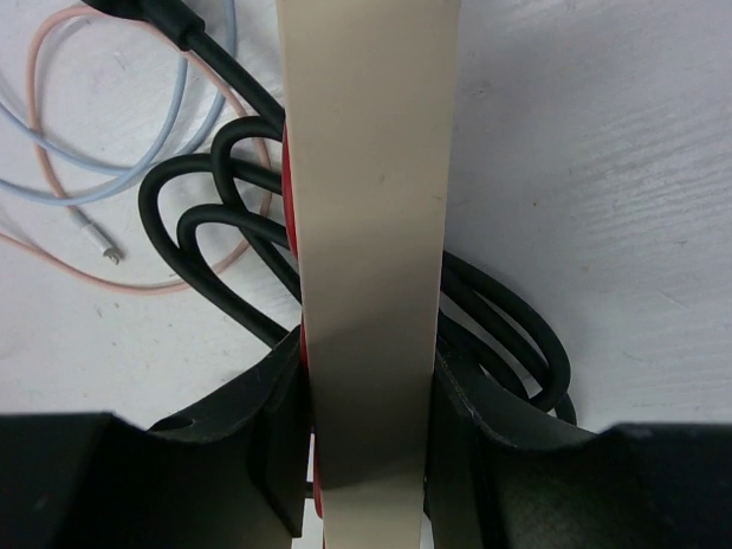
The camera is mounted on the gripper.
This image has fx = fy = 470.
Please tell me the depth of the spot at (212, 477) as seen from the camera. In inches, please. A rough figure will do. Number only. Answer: 2
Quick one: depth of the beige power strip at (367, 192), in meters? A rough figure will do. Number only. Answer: 0.09
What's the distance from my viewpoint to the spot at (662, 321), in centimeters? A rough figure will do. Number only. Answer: 15
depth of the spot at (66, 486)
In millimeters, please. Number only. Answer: 32
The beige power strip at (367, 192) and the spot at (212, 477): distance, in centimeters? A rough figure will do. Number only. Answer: 5
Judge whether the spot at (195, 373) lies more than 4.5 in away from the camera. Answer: Yes.
